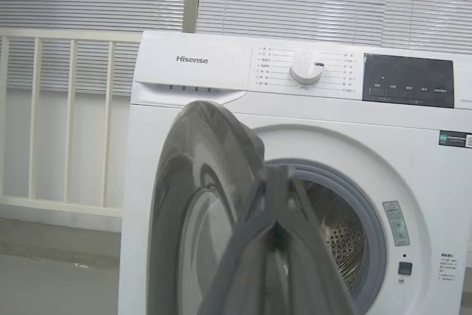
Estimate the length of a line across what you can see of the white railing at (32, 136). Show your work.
Physical size ≈ 69.1 cm
Edges: (30, 207), (36, 30)
Apparent size = √((36 − 30)² + (207 − 30)²) = 177 px
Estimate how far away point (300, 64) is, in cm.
49.6
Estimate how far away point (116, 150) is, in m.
1.153
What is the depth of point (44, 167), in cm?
117.5
